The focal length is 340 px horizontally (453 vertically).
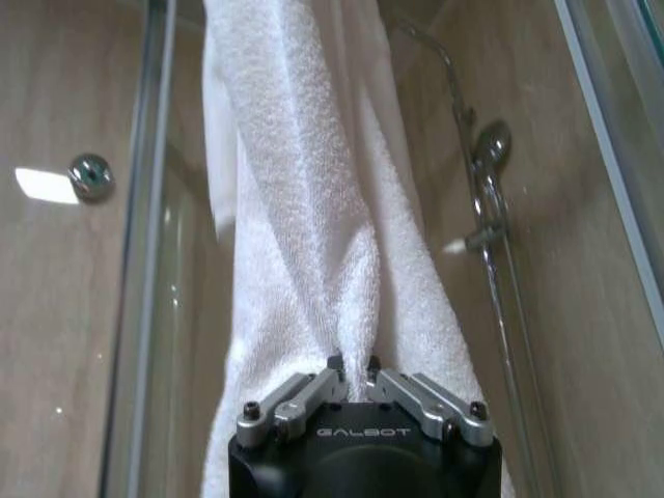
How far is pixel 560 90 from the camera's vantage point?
0.721m

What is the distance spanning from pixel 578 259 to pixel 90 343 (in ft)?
3.607

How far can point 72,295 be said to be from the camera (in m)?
0.774

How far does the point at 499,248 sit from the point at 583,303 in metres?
0.206

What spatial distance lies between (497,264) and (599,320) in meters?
0.232

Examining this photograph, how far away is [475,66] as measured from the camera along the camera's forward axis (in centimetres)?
75.1

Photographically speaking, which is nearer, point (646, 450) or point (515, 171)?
point (646, 450)

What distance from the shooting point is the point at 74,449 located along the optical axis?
711 mm

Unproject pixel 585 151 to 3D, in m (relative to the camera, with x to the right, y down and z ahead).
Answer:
(0.530, -0.159, 0.722)

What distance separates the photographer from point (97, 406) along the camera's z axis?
74.2 cm

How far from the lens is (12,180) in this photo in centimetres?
76.8

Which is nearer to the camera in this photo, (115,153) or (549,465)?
(549,465)

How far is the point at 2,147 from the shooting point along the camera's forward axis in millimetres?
772

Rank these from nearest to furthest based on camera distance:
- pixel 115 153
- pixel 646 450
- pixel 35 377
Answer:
pixel 646 450 < pixel 35 377 < pixel 115 153

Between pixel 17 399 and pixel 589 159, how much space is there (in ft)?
4.117

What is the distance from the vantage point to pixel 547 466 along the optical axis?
745 millimetres

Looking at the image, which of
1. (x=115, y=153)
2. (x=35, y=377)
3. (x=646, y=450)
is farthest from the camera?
(x=115, y=153)

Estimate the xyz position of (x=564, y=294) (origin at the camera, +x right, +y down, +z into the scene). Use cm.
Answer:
(50.9, 7.1, 75.5)

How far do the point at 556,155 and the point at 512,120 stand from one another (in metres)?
0.114

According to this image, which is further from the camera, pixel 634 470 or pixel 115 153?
pixel 115 153

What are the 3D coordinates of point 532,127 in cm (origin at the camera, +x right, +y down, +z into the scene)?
(46.4, -22.2, 80.4)

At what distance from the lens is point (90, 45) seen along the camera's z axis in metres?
0.915

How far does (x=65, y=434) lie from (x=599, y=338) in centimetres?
112.4
